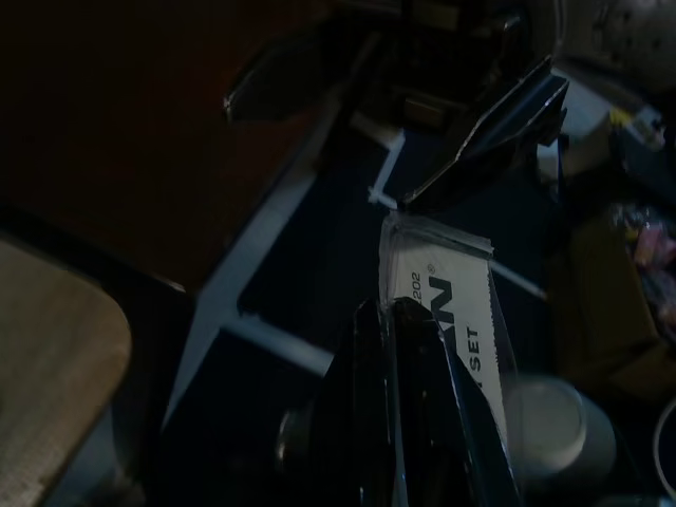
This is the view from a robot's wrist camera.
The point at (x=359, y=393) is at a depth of 3 inches.
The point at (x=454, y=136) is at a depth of 5 inches.
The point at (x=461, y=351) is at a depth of 5 inches.
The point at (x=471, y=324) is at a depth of 5 inches.
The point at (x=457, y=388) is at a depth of 3 inches.
